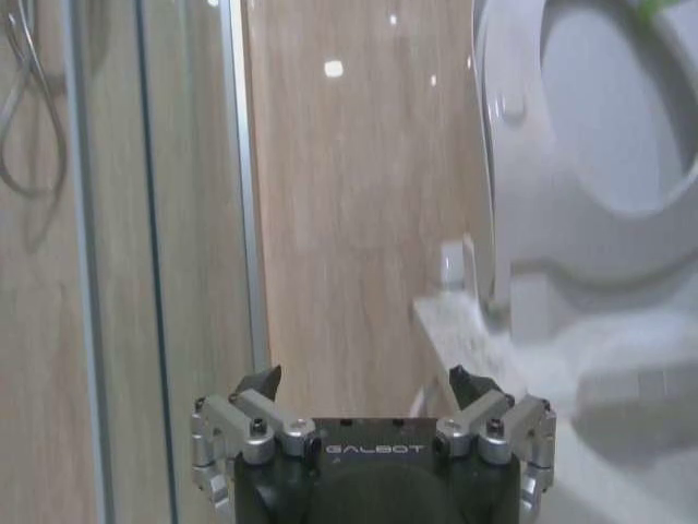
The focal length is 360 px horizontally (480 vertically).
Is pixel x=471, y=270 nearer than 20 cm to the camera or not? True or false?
false
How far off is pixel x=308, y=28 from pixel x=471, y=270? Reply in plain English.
That's roughly 57.8 cm.
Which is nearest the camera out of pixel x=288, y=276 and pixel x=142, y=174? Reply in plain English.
Pixel x=142, y=174 is closer to the camera.
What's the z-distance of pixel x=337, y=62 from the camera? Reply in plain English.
The camera is 81.9 cm from pixel x=337, y=62.
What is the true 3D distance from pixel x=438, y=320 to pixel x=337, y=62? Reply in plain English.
Roughly 54.4 cm in a straight line.
